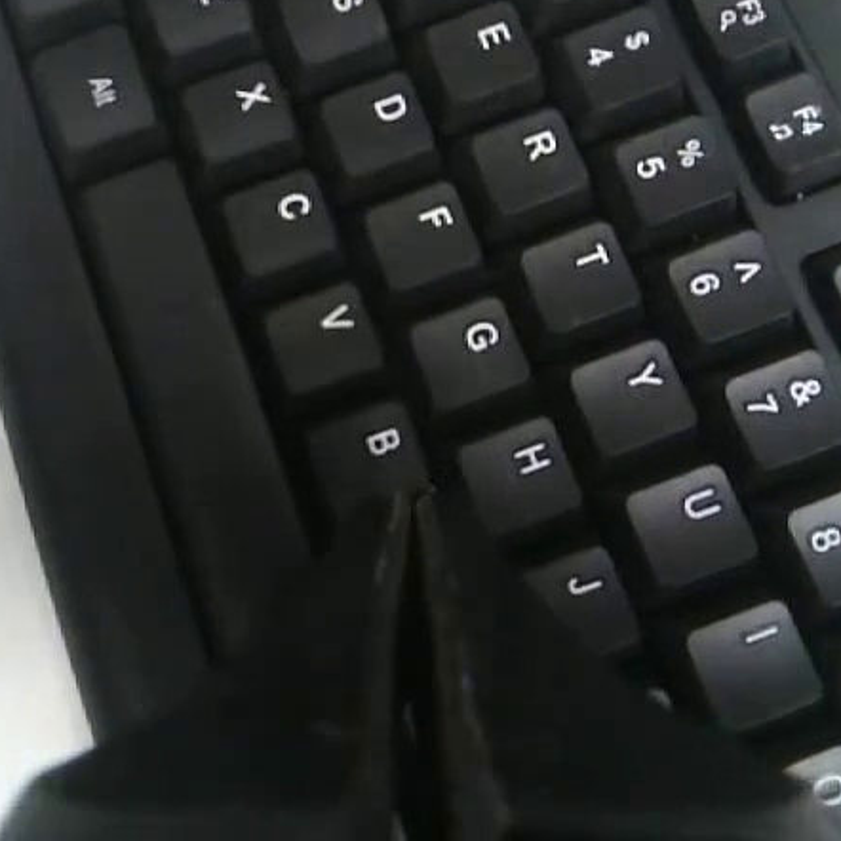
Input: Is the gripper to the left of the keyboard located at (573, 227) in the image? Yes or no?
Output: Yes
Input: Which direction along the image's vertical axis must the gripper shift to point at the keyboard? Tell me briefly.
Output: In the picture, up.
Input: Advance the TCP 50 millimeters along its approach direction: would it remain short of the keyboard? Yes or no?
Output: No
